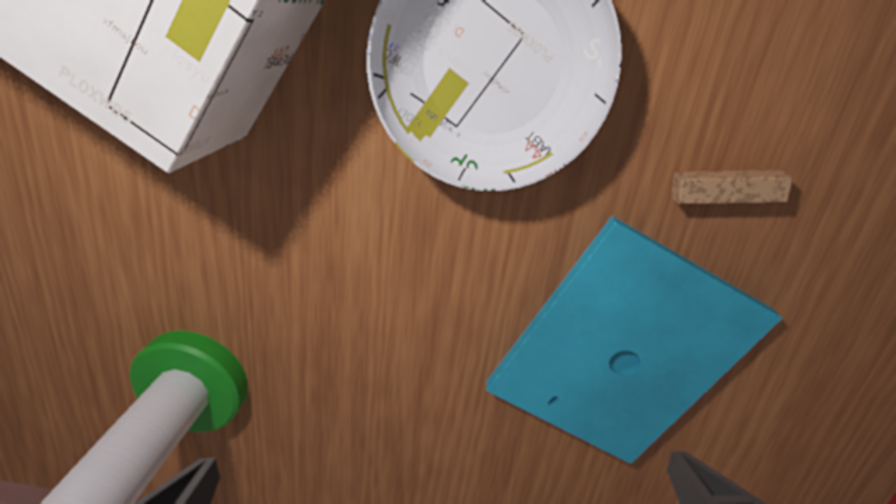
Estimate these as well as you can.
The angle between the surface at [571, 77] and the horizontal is 29°.
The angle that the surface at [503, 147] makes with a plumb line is 59°.
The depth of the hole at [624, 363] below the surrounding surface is 0.006 m.
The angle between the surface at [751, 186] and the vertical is 89°.
